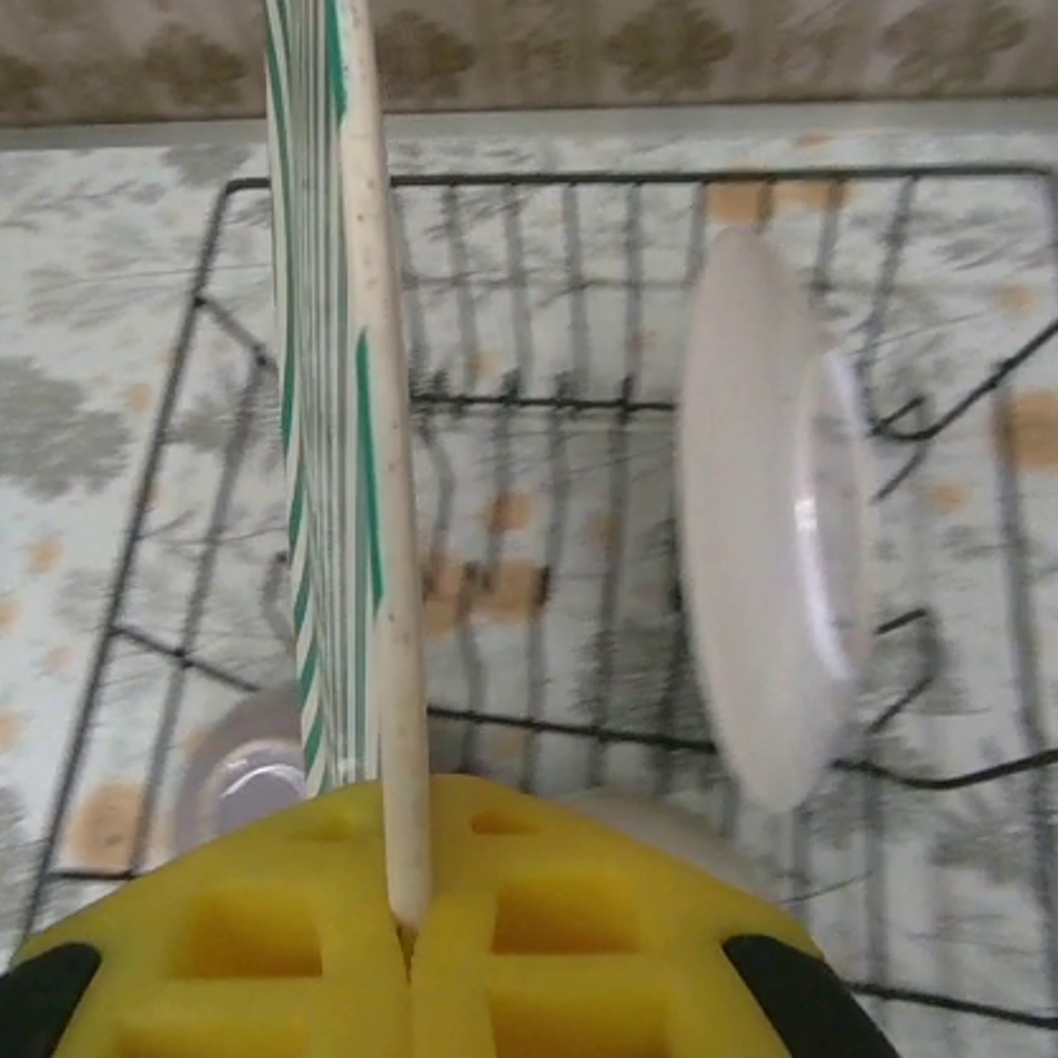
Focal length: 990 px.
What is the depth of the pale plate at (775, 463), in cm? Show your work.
Real size ~ 17.5 cm
Edges: (769, 246), (780, 809)
Apparent size = sqrt((780 - 769)**2 + (809 - 246)**2) = 563 px
Distance from the camera = focal length * real size / apparent size = 990 * 17.5 / 563 = 30.8 cm
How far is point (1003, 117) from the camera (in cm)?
51.1
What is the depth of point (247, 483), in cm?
50.2
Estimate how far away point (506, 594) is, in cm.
45.0
